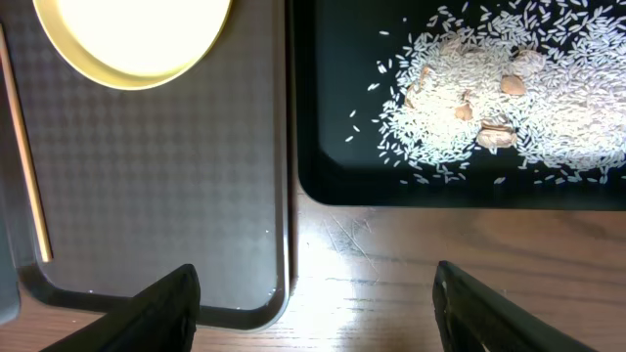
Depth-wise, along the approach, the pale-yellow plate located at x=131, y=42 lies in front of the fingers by twenty-three centimetres.
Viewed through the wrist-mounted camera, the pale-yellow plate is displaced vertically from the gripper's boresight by six centimetres up.
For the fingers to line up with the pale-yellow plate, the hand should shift sixteen centimetres to the left.
